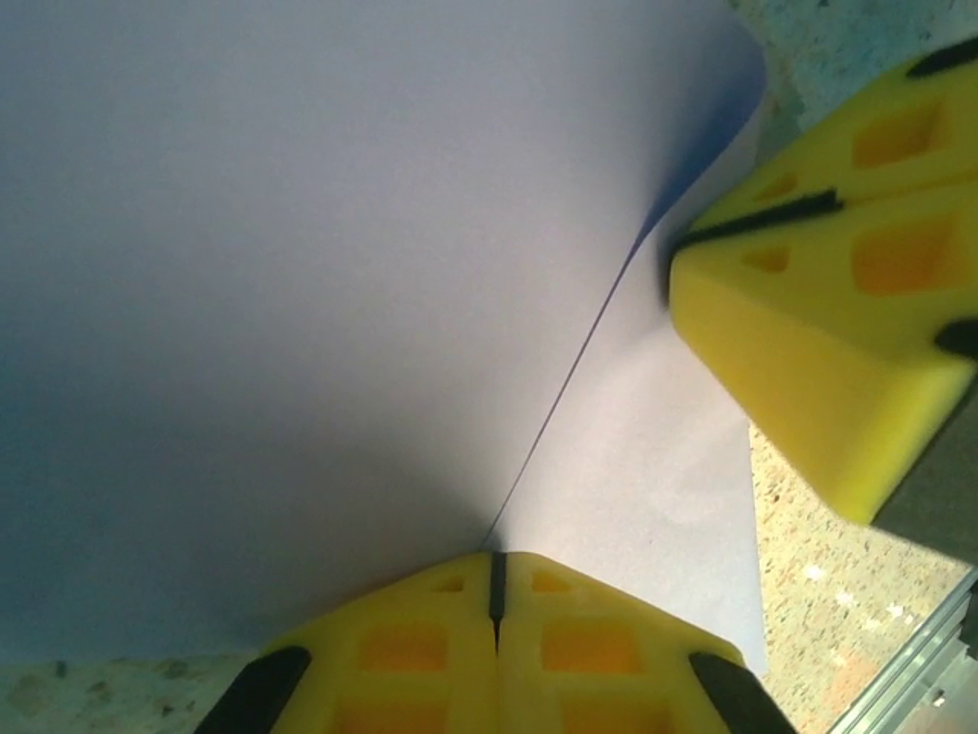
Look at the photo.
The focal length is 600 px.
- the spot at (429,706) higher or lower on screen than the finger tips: lower
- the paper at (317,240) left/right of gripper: left
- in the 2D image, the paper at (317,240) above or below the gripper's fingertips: above
